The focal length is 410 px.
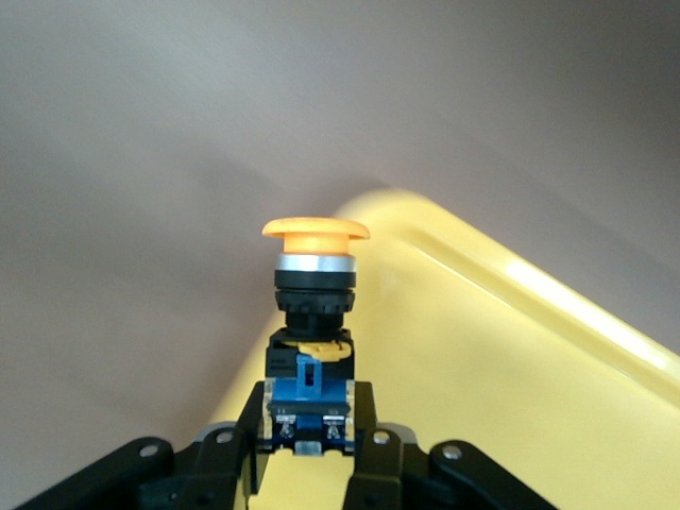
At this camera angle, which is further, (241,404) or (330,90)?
(241,404)

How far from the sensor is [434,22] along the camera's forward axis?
0.213 m

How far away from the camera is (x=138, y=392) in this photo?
0.245m

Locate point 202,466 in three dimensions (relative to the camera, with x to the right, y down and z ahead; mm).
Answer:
(-36, 54, 104)

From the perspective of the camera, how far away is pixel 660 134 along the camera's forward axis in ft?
0.739

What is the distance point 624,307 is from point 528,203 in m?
0.086

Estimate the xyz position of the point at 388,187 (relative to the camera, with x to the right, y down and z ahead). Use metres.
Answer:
(0.025, -0.038, 0.226)

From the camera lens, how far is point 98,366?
0.241 meters

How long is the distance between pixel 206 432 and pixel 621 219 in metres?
0.239

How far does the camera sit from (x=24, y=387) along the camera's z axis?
0.243 meters

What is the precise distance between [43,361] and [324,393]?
0.666ft

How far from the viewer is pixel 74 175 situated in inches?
8.77

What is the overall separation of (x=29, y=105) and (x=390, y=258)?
210 millimetres

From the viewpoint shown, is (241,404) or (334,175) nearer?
(334,175)

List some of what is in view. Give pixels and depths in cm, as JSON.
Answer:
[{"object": "orange-capped button", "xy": [313, 293], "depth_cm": 13.7}]

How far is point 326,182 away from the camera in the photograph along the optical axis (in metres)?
0.225

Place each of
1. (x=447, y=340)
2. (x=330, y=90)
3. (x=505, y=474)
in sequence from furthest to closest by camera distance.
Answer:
(x=447, y=340), (x=330, y=90), (x=505, y=474)

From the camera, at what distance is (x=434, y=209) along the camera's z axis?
202 millimetres
